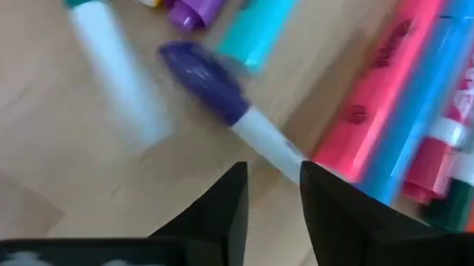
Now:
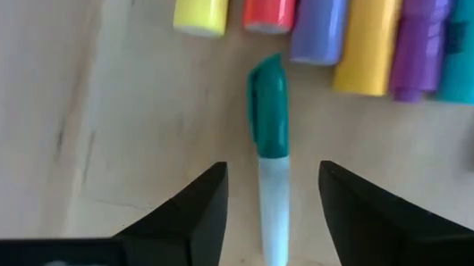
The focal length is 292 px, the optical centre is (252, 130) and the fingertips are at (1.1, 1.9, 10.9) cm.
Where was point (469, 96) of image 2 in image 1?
[240, 50]
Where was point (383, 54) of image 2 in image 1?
out of view
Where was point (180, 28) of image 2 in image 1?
out of view
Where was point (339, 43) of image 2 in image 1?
out of view
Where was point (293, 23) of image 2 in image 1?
out of view
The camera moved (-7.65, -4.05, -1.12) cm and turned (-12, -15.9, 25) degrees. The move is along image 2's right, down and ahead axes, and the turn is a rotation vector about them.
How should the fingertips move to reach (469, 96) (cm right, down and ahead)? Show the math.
Match in image 1: (240, 50)
Lens distortion: small
With the camera's turn undone = (240, 50) rotated by (12, 15.9, -25) degrees = (272, -25)
Shift in x = 272 - 469 = -197 px
Pixels from centre = 272 - 252 = 20 px
Depth = (focal length * move right - pixels from centre * move ahead) / shift = (292 * (-7.65) - 20 * (-1.12)) / (-197) = (-2233.8 - (-22.4)) / (-197) = -2211.4 / (-197) = 11.2 cm
Right of the camera ≈ 8.5 cm
Down from the camera ≈ -1.3 cm
Offset = (right, down, depth) - fingertips = (8.5, -1.3, 11.2) - (1.1, 1.9, 10.9) = (7.4, -3.2, 0.3) cm
Between the fingers? no
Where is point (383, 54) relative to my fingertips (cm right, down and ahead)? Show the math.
Match in image 1: out of view, so can't triangulate
Depth ≈ 10.2 cm
Right of the camera = (x - centre x) * depth / focal length = (383 - 252) * 10.2 / 292 = 4.6 cm
Down from the camera = (y - centre y) * depth / focal length = (54 - 130) * 10.2 / 292 = -2.7 cm
Offset = (right, down, depth) - fingertips = (4.6, -2.7, 10.2) - (1.1, 1.9, 10.9) = (3.5, -4.6, -0.7) cm
Between the fingers? no
